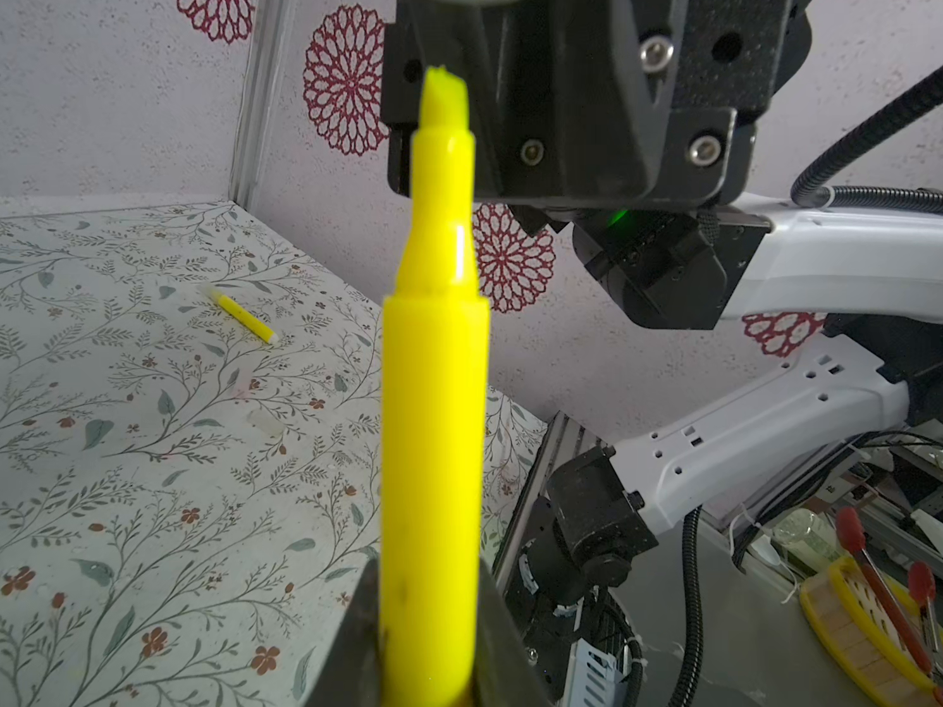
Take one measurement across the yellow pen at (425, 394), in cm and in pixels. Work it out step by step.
Actual size ≈ 1.4 cm
Edges: (382, 394), (485, 396)
Size in the image = √((485 − 382)² + (396 − 394)²) = 103 px
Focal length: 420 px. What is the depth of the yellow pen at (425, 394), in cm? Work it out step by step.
Distance = focal length × actual size ÷ size in the image = 420 × 1.4 ÷ 103 = 5.7 cm
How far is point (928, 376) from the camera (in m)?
0.278
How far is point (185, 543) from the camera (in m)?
0.338
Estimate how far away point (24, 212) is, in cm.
57.0
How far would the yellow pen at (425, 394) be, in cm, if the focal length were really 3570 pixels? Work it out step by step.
Distance = focal length × actual size ÷ size in the image = 3570 × 1.4 ÷ 103 = 48.5 cm
